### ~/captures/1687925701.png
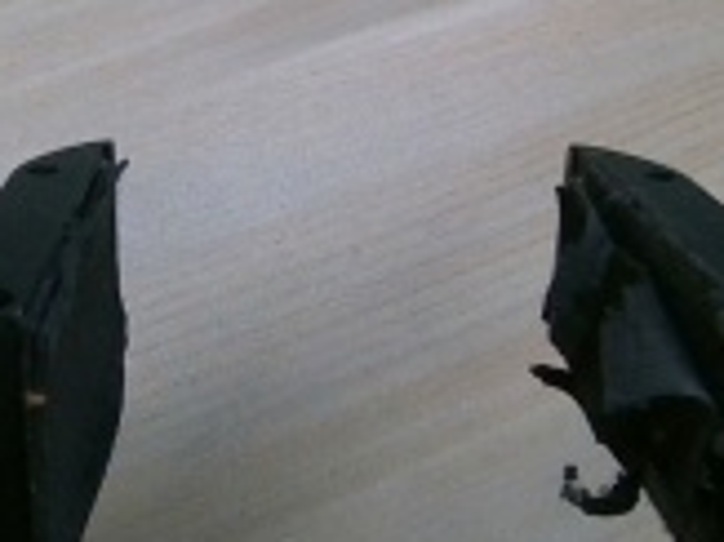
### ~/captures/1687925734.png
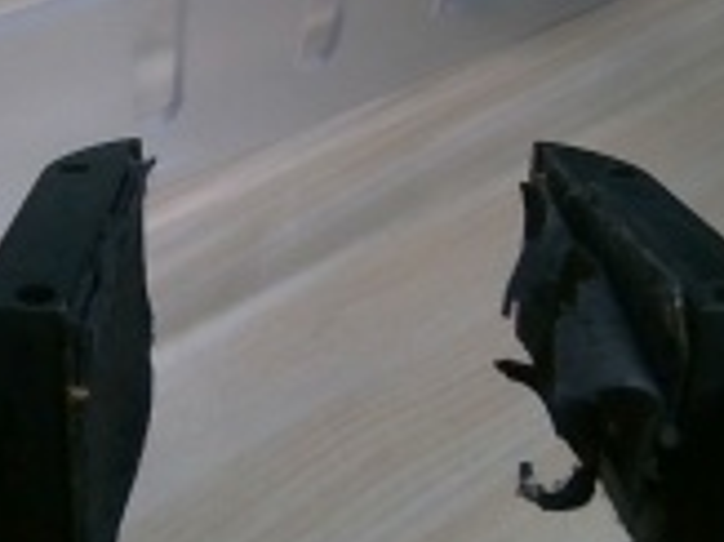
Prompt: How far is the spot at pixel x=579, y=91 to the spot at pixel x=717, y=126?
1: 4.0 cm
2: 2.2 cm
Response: 1

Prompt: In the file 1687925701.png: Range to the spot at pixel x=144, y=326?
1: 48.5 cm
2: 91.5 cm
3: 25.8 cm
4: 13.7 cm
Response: 4

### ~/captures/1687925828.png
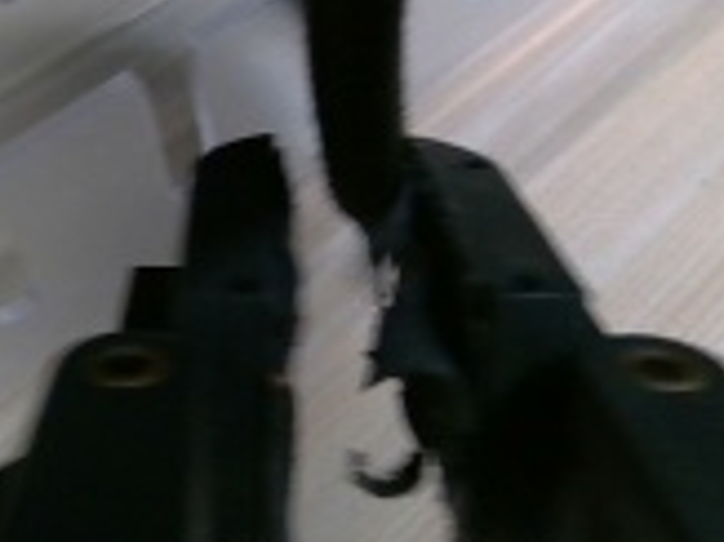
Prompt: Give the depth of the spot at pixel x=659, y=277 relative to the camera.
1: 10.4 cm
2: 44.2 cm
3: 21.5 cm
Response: 3

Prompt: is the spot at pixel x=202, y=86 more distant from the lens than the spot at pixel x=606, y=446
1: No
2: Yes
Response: 2

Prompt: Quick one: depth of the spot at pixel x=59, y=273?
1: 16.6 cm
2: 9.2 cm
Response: 1

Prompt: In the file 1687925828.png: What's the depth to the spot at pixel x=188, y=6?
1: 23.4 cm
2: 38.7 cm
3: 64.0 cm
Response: 1

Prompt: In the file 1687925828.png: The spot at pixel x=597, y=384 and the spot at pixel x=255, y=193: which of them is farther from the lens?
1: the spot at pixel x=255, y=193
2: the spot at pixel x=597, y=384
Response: 1

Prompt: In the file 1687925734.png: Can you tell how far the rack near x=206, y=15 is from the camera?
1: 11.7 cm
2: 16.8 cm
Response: 2

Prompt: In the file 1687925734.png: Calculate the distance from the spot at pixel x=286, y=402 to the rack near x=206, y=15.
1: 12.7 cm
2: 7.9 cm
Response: 2

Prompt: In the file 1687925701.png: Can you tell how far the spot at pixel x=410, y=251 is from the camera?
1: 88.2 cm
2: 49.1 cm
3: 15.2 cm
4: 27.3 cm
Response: 3

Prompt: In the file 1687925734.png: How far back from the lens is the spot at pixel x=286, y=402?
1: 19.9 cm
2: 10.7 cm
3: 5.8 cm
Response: 1

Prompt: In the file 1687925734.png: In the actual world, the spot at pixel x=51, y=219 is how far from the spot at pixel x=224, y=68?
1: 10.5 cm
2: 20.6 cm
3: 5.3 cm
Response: 1

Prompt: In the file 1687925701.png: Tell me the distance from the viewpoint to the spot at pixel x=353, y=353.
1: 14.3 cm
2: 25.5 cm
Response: 1

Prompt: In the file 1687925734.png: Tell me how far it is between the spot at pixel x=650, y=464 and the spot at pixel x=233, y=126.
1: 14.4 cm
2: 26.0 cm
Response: 1

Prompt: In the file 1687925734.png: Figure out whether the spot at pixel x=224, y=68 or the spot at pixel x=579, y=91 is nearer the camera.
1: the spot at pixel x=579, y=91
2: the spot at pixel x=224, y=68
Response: 2

